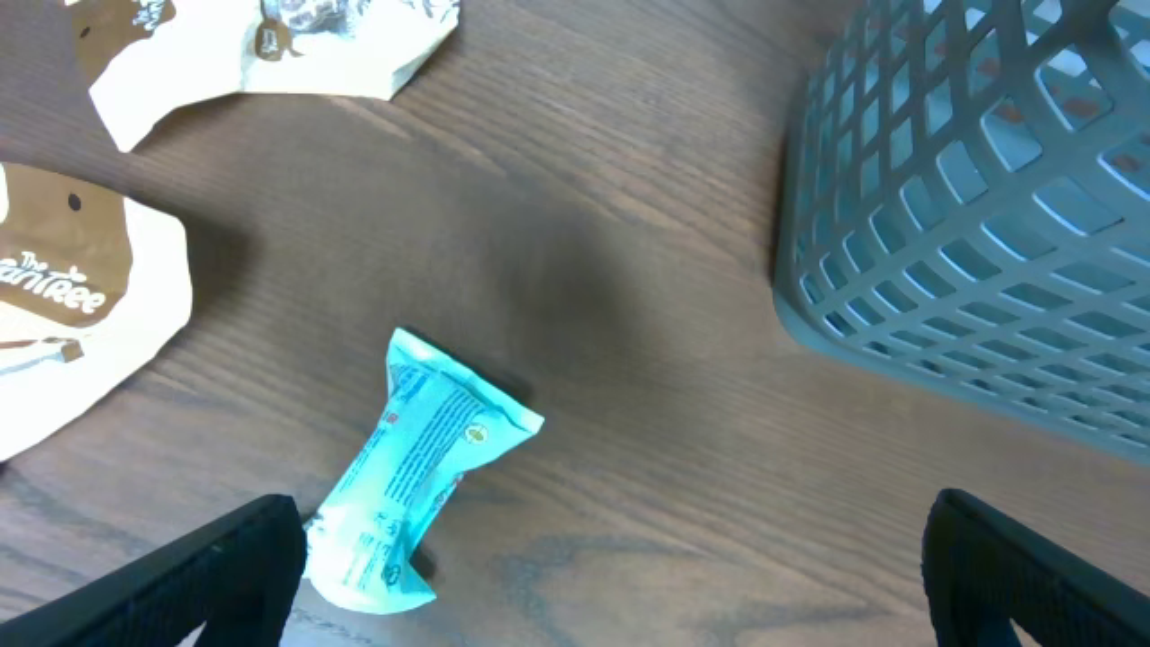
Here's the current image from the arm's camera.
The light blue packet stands 5 cm high.
